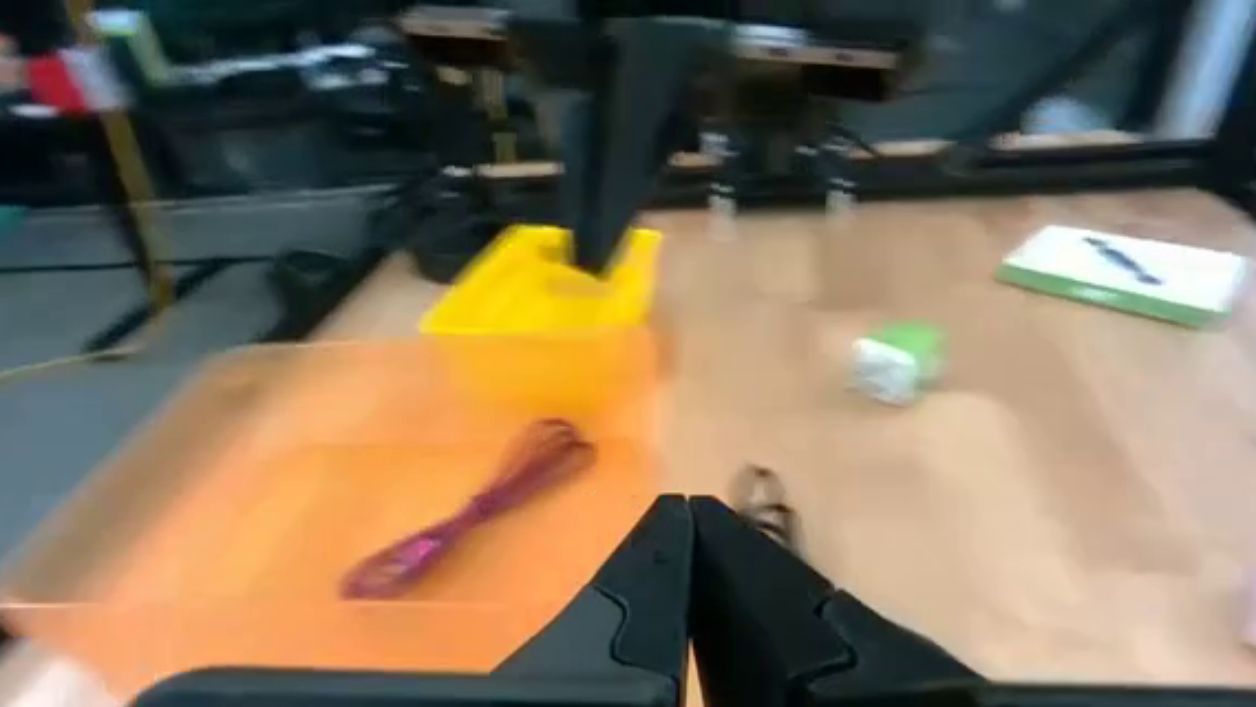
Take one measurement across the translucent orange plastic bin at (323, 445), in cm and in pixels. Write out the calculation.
Actual span ≈ 27.3 cm
Opposite edges: (38, 531), (655, 489)
Apparent span = √((655 - 38)² + (531 - 489)²) = 618 px
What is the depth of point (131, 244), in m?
2.707
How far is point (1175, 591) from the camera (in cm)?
28.4
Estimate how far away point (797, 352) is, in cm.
46.2
